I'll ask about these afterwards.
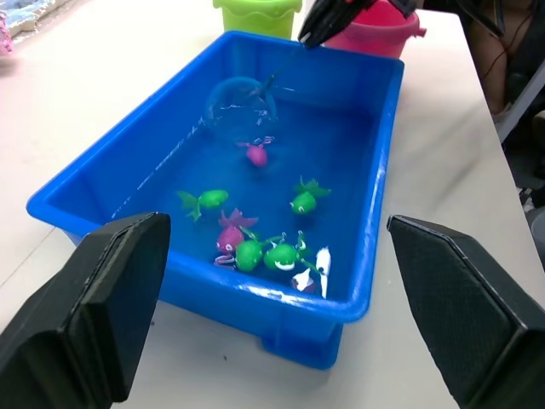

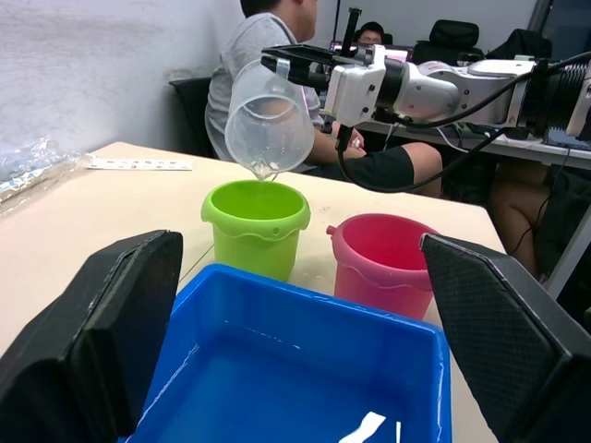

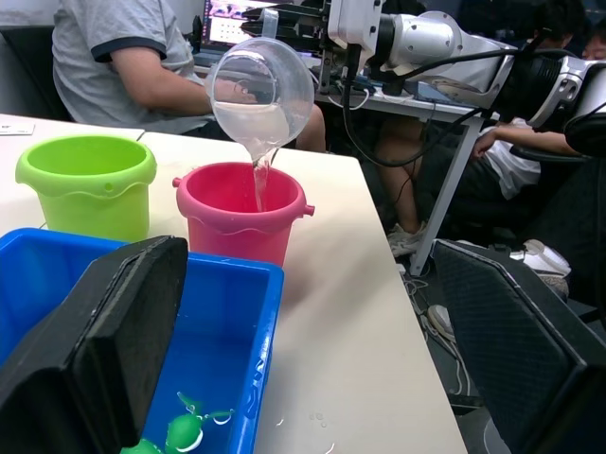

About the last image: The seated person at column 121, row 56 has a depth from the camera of 83.0 centimetres.
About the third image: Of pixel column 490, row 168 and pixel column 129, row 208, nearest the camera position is pixel column 129, row 208.
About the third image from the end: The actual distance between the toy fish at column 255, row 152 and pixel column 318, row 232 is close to 9.9 centimetres.
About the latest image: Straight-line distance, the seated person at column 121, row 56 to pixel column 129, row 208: 64.3 centimetres.
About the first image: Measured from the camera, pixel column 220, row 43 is 36.0 centimetres away.
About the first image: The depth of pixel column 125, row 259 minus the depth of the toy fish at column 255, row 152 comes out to -24.3 centimetres.
